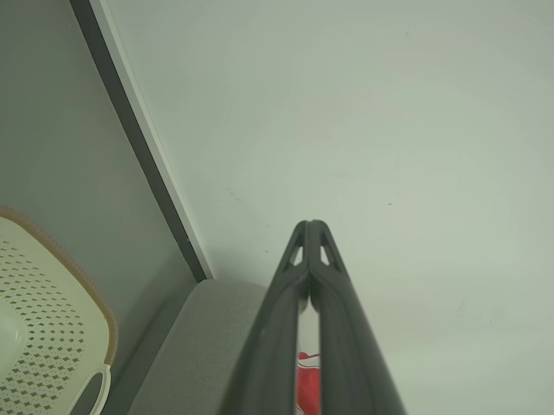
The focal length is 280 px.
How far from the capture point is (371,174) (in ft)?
1.92

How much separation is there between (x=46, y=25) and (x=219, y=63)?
0.30 meters

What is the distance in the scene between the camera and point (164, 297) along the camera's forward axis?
770 millimetres

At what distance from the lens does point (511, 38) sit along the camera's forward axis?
39.2 centimetres

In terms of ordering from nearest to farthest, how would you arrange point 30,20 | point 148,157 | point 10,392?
point 10,392 → point 30,20 → point 148,157

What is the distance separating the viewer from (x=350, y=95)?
53.2cm

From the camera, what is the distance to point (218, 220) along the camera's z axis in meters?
0.73

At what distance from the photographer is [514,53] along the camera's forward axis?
15.72 inches

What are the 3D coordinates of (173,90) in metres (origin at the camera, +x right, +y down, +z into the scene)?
(-0.206, -0.235, 0.588)

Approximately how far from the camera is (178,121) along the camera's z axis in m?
0.62

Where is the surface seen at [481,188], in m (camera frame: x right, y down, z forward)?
(0.406, -0.040, 0.506)

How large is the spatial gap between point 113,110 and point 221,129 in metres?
0.25

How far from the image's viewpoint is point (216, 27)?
20.48 inches

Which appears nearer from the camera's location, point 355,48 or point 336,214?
point 355,48

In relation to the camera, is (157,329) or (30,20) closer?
(30,20)

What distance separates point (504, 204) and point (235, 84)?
23.32 inches

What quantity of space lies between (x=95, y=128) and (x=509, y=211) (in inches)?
34.45

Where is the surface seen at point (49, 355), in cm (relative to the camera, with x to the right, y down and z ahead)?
(-34.2, 22.3, 42.7)

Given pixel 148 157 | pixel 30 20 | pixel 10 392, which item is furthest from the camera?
pixel 148 157

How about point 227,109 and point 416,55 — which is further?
point 227,109

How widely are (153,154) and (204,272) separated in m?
0.36

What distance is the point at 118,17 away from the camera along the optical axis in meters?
0.54

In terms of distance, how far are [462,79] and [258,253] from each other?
0.59 m
